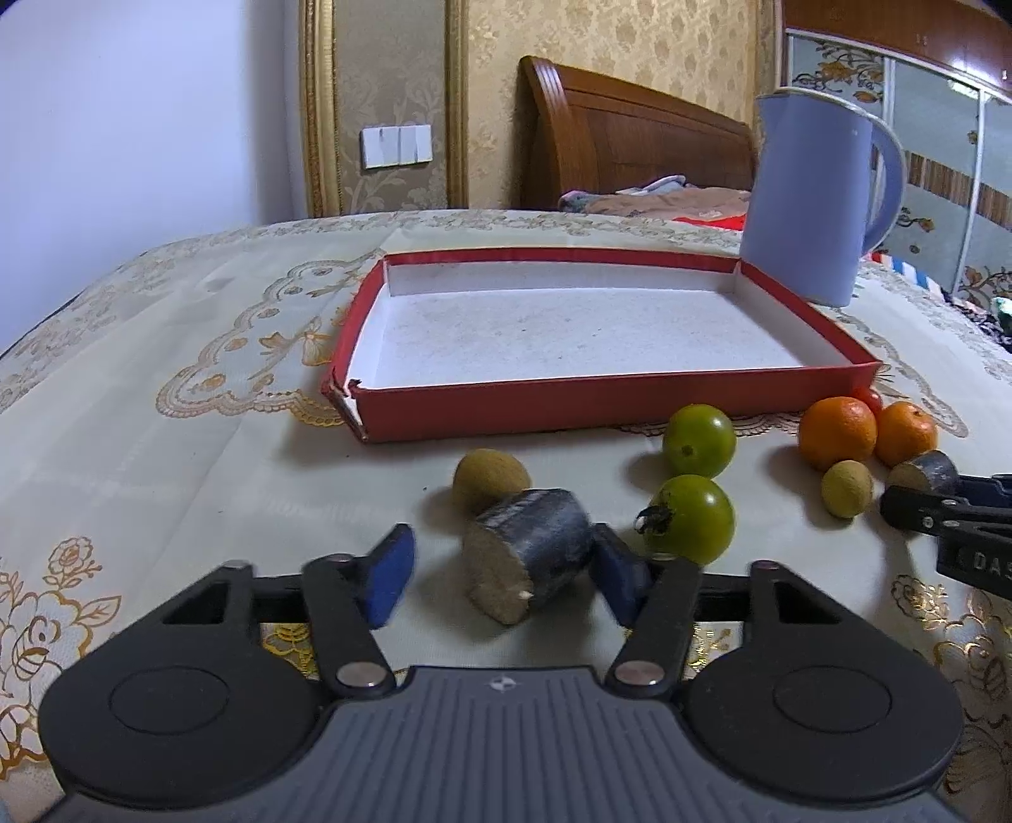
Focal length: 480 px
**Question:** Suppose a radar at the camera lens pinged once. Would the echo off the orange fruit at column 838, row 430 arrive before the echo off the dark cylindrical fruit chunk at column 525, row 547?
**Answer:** No

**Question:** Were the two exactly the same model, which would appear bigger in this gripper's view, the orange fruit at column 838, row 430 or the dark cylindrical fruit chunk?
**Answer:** The dark cylindrical fruit chunk

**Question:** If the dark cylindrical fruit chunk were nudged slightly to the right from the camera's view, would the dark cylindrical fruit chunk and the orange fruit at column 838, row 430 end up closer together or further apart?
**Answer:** Closer together

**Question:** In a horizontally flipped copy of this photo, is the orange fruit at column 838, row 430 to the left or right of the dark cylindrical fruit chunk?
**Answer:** Left

